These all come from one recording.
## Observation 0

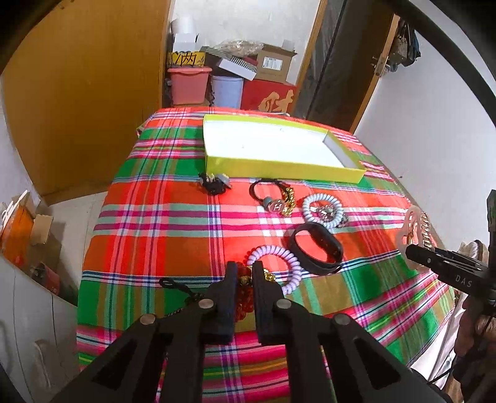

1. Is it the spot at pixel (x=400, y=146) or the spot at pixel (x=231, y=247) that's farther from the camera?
Checking the spot at pixel (x=400, y=146) against the spot at pixel (x=231, y=247), the farther from the camera turns out to be the spot at pixel (x=400, y=146).
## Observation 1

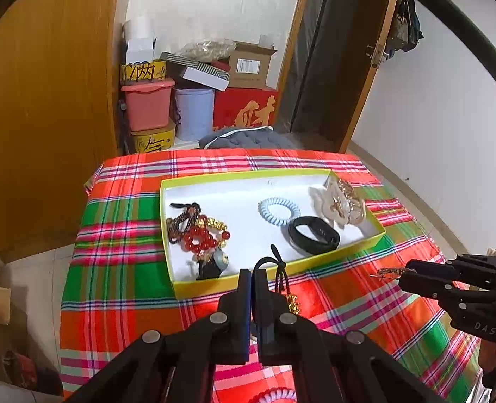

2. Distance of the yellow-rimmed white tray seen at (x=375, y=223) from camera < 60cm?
yes
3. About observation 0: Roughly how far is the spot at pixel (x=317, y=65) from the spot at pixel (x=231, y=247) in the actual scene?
The estimated distance from the spot at pixel (x=231, y=247) to the spot at pixel (x=317, y=65) is 193.3cm.
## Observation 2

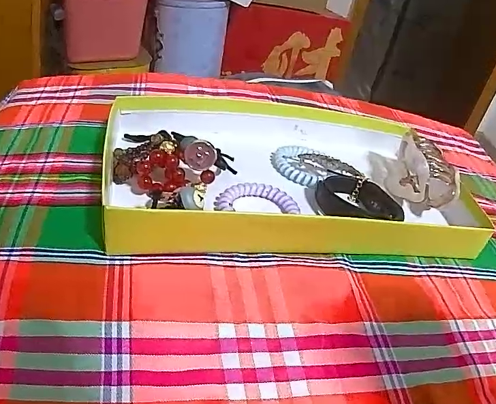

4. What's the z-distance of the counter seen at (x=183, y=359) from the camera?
The counter seen at (x=183, y=359) is at a depth of 18.4cm.
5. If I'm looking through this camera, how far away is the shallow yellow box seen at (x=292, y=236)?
Relative to the camera, the shallow yellow box seen at (x=292, y=236) sits at a depth of 24.5cm.
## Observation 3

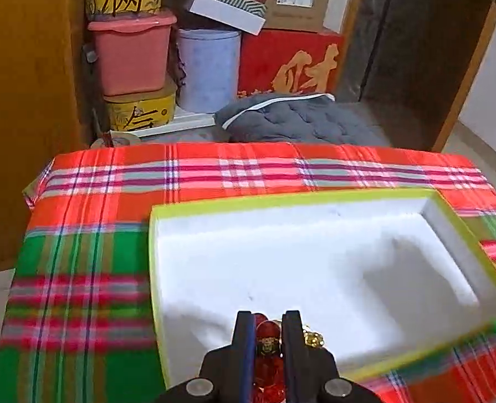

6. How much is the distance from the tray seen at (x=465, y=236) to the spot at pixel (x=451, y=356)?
Straight-line distance, the tray seen at (x=465, y=236) to the spot at pixel (x=451, y=356): 12.1cm.
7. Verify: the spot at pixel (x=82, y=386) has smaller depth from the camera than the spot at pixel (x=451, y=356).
yes
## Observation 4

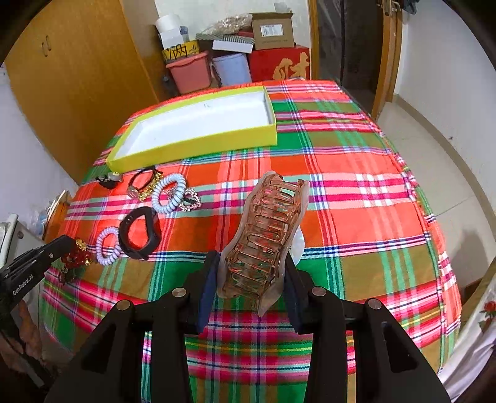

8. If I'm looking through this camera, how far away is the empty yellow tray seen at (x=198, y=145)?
The photo places the empty yellow tray seen at (x=198, y=145) at a depth of 24.0cm.
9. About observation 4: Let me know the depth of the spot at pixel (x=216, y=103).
The distance from the camera to the spot at pixel (x=216, y=103) comes out to 32.7cm.
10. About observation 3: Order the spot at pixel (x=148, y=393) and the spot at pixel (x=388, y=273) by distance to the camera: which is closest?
Comparing how far the spot at pixel (x=148, y=393) and the spot at pixel (x=388, y=273) are from the camera, the nearer is the spot at pixel (x=148, y=393).
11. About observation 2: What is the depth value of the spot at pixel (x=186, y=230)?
The distance from the camera to the spot at pixel (x=186, y=230) comes out to 22.5cm.
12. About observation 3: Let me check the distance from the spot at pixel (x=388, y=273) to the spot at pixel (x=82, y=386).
The spot at pixel (x=82, y=386) lies at a distance from the spot at pixel (x=388, y=273) of about 24.9cm.
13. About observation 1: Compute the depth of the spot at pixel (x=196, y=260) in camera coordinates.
Looking through the camera, the spot at pixel (x=196, y=260) is about 21.7cm away.
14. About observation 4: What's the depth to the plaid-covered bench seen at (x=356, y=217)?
From the lens, the plaid-covered bench seen at (x=356, y=217) is about 17.0cm away.
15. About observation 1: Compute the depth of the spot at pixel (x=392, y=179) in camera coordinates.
From where the picture was taken, the spot at pixel (x=392, y=179) is about 160.6cm away.
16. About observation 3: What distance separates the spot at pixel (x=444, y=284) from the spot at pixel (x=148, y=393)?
Between the spot at pixel (x=444, y=284) and the spot at pixel (x=148, y=393), the distance is 25.7cm.
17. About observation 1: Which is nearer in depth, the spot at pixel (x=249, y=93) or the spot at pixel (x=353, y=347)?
In the comparison between the spot at pixel (x=249, y=93) and the spot at pixel (x=353, y=347), the closer to the camera is the spot at pixel (x=353, y=347).
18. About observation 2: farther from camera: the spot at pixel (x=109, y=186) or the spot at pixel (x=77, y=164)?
Comparing the spot at pixel (x=109, y=186) with the spot at pixel (x=77, y=164), the object at greater depth is the spot at pixel (x=77, y=164).
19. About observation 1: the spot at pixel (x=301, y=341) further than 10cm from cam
no
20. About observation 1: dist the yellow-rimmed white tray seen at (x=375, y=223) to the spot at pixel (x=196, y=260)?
The 3D distance between the yellow-rimmed white tray seen at (x=375, y=223) and the spot at pixel (x=196, y=260) comes to 25.0cm.
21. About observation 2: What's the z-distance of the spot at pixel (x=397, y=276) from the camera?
The estimated depth of the spot at pixel (x=397, y=276) from the camera is 26.5cm.
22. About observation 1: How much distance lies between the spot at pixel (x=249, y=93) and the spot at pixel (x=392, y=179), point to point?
The spot at pixel (x=392, y=179) lies at a distance from the spot at pixel (x=249, y=93) of about 142.5cm.
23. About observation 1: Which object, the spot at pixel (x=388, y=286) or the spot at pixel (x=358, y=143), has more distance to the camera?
Of the spot at pixel (x=388, y=286) and the spot at pixel (x=358, y=143), the more remote from the camera is the spot at pixel (x=358, y=143).
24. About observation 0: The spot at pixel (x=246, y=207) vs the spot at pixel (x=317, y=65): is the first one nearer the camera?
yes
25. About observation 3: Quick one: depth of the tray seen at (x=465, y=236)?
Looking through the camera, the tray seen at (x=465, y=236) is about 27.8cm away.
